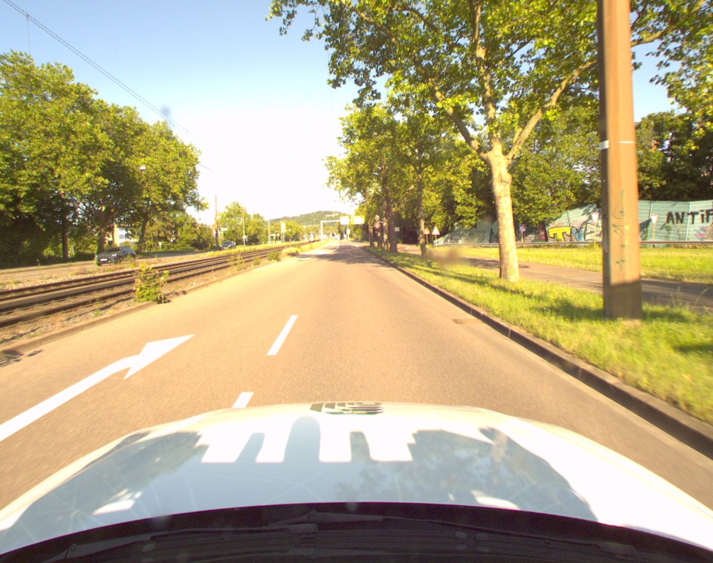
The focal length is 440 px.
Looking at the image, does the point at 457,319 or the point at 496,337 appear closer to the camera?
the point at 496,337

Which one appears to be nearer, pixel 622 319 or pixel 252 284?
pixel 622 319

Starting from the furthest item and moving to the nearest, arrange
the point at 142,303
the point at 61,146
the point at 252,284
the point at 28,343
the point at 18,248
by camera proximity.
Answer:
the point at 18,248
the point at 61,146
the point at 252,284
the point at 142,303
the point at 28,343

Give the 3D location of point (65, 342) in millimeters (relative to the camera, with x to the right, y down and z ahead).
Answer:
(-4448, 896, 6646)

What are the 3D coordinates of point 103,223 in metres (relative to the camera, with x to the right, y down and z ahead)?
(-30.50, -6.96, 51.33)

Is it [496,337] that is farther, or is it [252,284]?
[252,284]

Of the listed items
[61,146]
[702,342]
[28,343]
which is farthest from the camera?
[61,146]

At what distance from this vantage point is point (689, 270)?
614 inches

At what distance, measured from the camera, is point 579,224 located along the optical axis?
47946mm

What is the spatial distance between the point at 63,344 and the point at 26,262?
39.0 meters

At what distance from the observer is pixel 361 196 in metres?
54.6

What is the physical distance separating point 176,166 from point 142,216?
534 inches

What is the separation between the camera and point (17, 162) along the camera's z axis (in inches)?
1345

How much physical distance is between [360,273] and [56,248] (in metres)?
50.9

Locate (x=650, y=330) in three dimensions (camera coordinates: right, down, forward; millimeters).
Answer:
(3893, 624, 6107)

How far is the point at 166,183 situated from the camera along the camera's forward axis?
48248 mm

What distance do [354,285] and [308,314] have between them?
533cm

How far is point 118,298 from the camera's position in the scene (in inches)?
478

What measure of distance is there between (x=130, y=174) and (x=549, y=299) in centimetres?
4802

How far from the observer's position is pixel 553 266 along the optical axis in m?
20.3

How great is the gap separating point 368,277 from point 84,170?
1272 inches

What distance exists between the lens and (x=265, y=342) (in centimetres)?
663

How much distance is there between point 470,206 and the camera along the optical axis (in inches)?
2330
